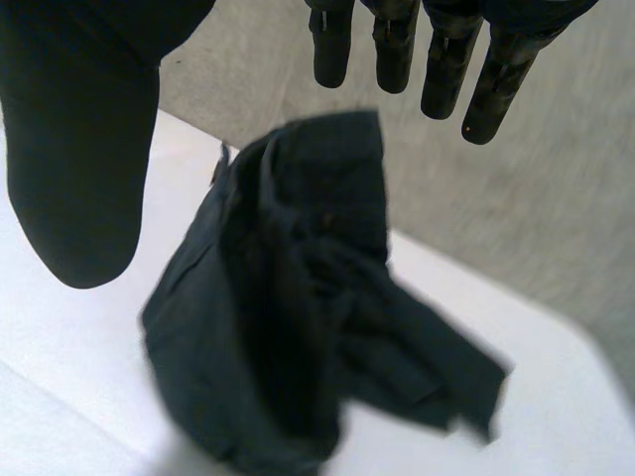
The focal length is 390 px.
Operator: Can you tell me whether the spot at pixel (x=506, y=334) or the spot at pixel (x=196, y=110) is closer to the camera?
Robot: The spot at pixel (x=506, y=334)
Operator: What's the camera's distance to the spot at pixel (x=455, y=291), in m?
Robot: 0.599 m
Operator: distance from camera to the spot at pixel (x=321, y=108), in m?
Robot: 0.677 m
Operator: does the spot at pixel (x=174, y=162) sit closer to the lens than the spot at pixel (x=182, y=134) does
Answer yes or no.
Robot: Yes
